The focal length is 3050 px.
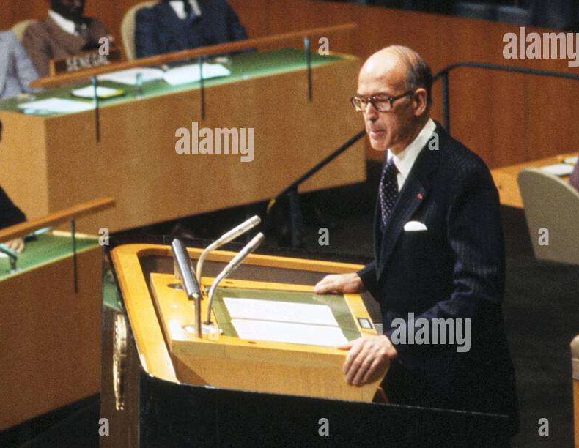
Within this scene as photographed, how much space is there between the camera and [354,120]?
14959 mm

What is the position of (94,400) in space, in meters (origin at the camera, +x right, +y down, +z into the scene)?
(-0.70, 0.63, 10.91)

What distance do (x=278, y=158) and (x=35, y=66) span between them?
4.83ft

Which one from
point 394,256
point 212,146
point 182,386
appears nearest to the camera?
point 182,386

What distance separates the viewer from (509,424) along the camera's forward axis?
5.37 m

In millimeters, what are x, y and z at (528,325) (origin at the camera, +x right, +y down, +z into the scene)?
(844, 358, 10789)

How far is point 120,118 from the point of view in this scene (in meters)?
13.6

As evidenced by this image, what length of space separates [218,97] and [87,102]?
32.1 inches

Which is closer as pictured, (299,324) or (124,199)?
(299,324)

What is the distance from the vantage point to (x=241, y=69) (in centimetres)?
1462

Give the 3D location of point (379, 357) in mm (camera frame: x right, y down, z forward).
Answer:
(158, 236, 5385)

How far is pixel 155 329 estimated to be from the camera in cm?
557

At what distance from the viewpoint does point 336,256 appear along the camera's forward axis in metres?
6.74

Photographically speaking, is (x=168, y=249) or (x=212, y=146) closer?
(x=168, y=249)

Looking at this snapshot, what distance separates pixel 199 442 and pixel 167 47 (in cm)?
1049

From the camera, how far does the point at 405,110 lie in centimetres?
595

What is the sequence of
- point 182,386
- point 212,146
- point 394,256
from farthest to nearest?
point 212,146 > point 394,256 > point 182,386

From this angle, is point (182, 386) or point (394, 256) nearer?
point (182, 386)

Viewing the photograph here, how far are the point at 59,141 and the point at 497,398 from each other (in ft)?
23.5

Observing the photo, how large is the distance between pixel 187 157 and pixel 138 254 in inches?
294

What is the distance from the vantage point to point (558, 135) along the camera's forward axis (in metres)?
15.3

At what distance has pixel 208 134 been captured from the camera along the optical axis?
1408cm

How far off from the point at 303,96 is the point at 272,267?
801cm
